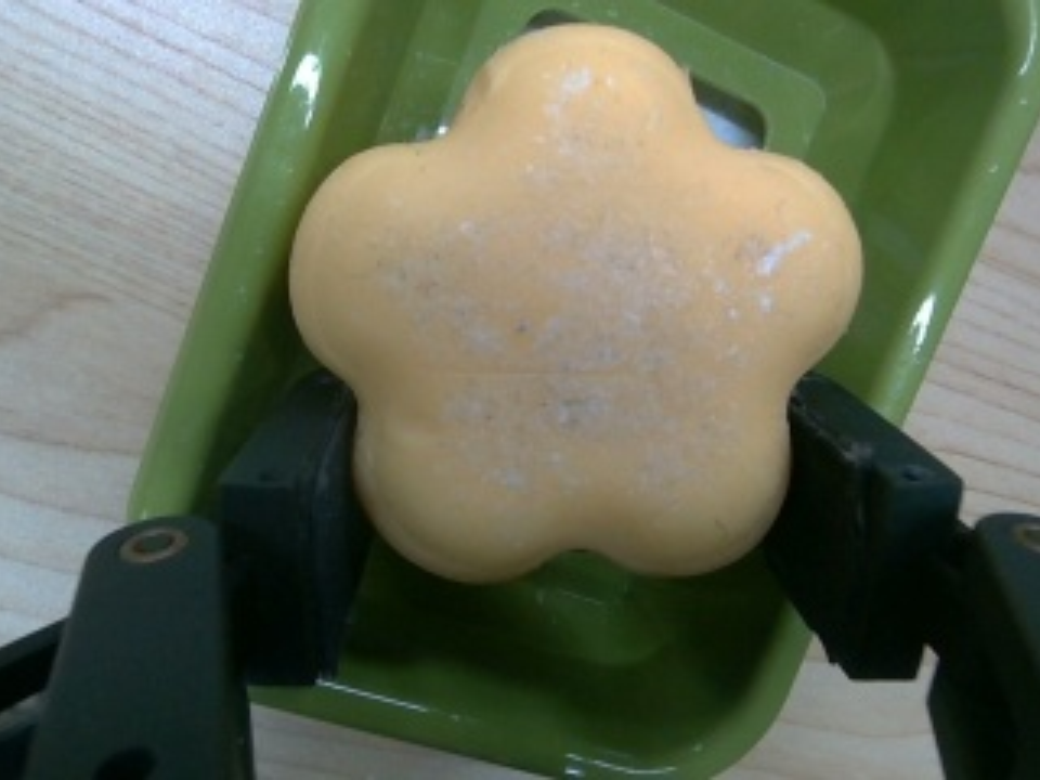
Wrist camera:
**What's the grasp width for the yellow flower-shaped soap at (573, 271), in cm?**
Best guess: 5.9cm.

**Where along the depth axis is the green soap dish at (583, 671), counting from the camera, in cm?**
11.5cm.

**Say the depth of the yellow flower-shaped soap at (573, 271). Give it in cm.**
About 7.2cm from the camera.

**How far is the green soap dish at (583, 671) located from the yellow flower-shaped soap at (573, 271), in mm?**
About 73mm apart.

